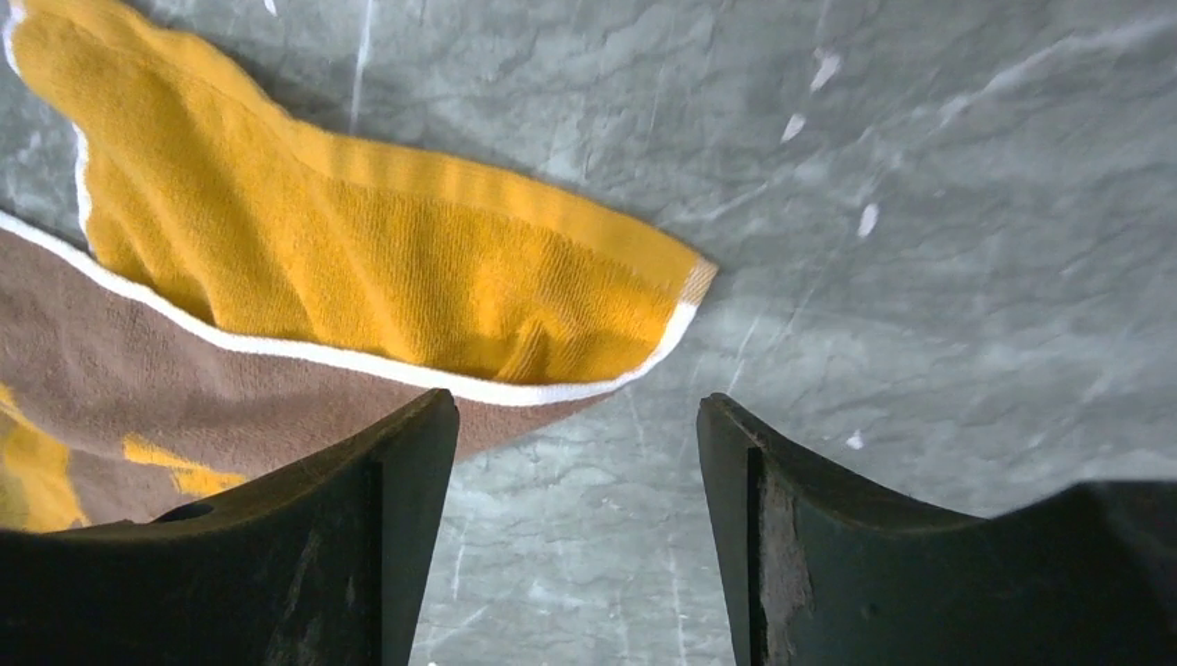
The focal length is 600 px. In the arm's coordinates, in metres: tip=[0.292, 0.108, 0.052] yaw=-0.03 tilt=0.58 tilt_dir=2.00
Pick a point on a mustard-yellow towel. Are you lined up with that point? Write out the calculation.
Mustard-yellow towel: at (394, 253)
Where the gripper would land: (618, 347)
Gap right in the picture ≈ -0.073 m
Gap up in the picture ≈ 0.027 m
Picture right, in the arm's axes = (cos(yaw), sin(yaw)) = (cos(-0.03), sin(-0.03)) = (1.000, -0.030)
Picture up, in the arm's axes = (-sin(yaw), cos(yaw)) = (0.030, 1.000)
Move = gap right · picture right + gap up · picture up = -0.073 · (1.000, -0.030) + 0.027 · (0.030, 1.000) = (-0.072, 0.029) m
Goal = tip + move = (0.292, 0.108) + (-0.072, 0.029) = (0.220, 0.137) m
Length of the move = √((-0.072)² + 0.029²) = 0.078 m
Lined up (within 0.02 m)? 0.078 ≥ 0.02, so no
